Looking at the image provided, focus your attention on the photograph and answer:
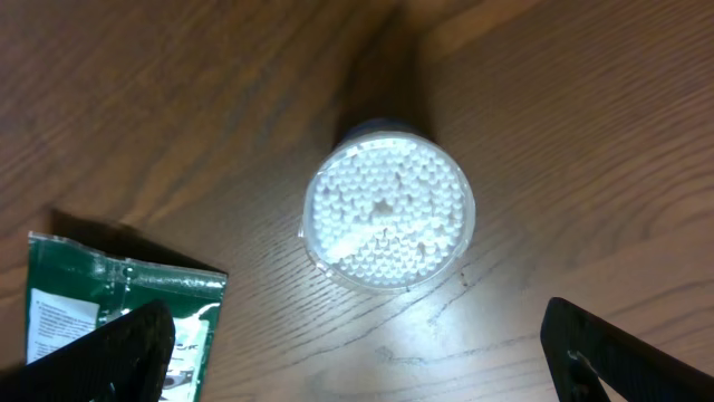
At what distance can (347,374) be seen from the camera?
31.2cm

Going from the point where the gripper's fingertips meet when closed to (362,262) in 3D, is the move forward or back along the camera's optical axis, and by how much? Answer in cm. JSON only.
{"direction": "forward", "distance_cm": 8.2}

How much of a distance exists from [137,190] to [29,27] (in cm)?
11.9

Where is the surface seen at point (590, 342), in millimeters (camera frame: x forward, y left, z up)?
(68, -45, -27)

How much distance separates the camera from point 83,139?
0.828ft

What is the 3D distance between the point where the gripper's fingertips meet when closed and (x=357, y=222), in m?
0.081

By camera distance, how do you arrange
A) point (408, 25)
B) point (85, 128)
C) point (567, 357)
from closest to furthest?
1. point (567, 357)
2. point (408, 25)
3. point (85, 128)

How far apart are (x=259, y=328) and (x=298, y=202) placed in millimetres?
119

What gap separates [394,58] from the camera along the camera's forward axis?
224 mm

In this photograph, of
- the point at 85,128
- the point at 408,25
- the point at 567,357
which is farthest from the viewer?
the point at 85,128

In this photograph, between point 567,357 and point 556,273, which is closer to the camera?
point 567,357

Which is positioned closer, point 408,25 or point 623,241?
point 408,25

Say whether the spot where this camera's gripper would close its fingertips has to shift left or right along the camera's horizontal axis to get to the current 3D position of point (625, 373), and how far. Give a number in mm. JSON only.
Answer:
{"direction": "right", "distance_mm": 45}

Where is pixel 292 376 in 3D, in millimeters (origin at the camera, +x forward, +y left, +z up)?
(316, 53, -156)

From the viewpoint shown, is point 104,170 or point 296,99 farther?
point 104,170

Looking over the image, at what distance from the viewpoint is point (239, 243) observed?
0.898 feet

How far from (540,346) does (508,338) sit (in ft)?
0.759

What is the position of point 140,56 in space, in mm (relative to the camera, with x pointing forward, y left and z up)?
(232, 138, 92)

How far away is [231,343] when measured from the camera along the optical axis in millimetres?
307

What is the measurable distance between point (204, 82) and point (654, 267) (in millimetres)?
343

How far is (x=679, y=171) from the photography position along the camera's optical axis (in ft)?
0.779

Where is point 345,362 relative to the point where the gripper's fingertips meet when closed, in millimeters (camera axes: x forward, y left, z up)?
(213, 7, -104)

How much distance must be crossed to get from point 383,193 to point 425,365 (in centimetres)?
20.3

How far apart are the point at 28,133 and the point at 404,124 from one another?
0.864ft

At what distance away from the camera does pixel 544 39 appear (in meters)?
0.215

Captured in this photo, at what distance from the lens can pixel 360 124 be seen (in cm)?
23.7

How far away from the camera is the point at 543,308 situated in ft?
0.279
